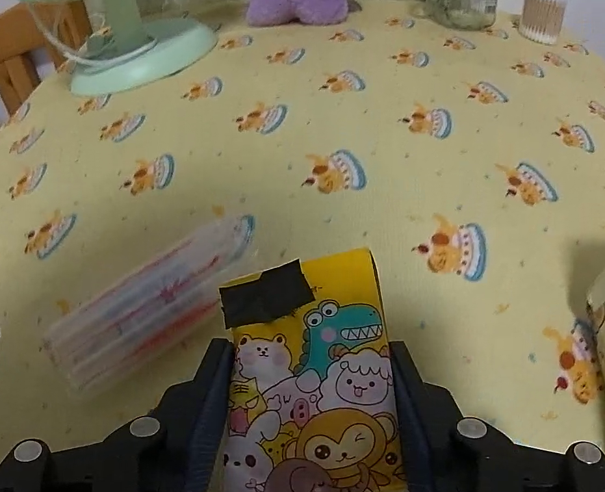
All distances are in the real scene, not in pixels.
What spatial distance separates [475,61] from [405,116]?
0.466ft

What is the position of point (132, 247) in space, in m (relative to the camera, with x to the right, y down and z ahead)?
(-0.090, 0.001, 0.199)

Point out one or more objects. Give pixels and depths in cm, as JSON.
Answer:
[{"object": "yellow cartoon-animal tissue pack", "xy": [317, 390], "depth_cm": 9.9}]

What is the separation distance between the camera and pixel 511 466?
0.201 feet

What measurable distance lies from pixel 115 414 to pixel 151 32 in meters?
0.407

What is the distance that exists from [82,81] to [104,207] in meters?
0.220

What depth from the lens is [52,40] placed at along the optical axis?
287 millimetres

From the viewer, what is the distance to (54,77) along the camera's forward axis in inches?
15.63

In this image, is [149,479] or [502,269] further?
[502,269]

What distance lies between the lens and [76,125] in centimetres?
30.2

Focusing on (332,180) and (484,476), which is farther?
(332,180)

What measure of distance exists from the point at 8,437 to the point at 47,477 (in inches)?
4.62

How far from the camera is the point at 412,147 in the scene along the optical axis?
0.780ft

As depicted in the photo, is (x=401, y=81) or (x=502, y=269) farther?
(x=401, y=81)

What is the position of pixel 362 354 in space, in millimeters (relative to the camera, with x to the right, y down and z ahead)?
(16, 28, 102)

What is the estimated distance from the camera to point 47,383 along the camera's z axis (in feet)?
0.488

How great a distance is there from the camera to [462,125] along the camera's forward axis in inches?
9.94

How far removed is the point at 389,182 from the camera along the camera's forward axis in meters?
0.217
